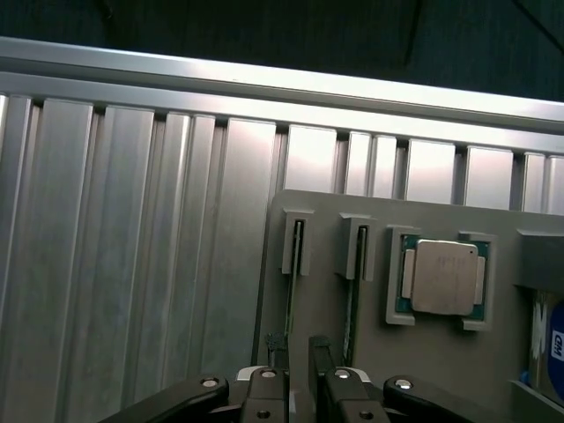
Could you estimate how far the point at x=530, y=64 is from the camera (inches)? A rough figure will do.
45in from the camera.
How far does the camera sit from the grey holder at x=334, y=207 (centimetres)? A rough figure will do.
Looks like 22cm.
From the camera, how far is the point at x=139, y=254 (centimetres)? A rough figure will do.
The camera is 22cm from the point at x=139, y=254.
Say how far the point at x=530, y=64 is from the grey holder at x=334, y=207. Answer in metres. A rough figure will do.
About 1.32m.
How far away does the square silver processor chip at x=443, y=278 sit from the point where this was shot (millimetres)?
About 203mm.
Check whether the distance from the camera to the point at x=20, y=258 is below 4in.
No
